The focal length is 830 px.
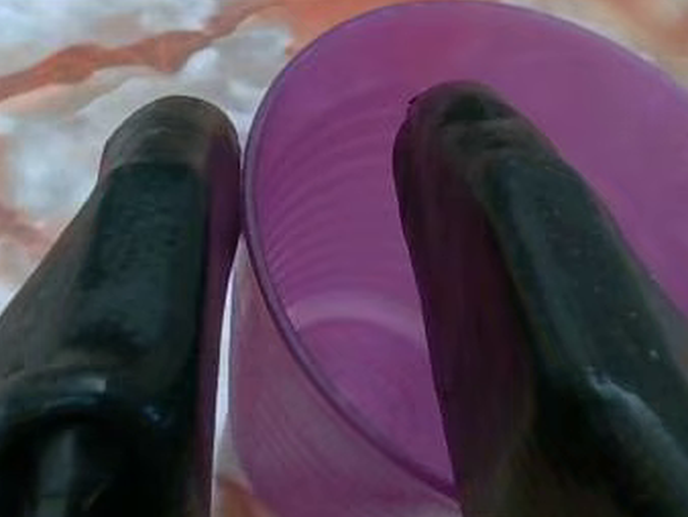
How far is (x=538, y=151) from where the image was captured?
0.079 meters

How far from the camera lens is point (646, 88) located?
13.4cm

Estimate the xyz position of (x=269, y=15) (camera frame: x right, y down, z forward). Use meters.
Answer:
(-0.023, -0.075, 0.248)

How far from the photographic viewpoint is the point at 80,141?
21.0 cm

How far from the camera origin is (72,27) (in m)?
0.232

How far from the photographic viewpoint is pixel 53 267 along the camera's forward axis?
69mm

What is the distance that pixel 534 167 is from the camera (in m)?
0.076

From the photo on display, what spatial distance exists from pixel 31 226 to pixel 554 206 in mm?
154

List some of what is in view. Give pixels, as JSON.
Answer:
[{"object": "purple plastic cup", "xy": [682, 212]}]

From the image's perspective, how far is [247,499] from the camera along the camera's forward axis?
0.552ft

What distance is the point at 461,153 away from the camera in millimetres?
82

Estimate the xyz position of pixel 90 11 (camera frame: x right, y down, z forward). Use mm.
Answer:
(-76, -74, 237)
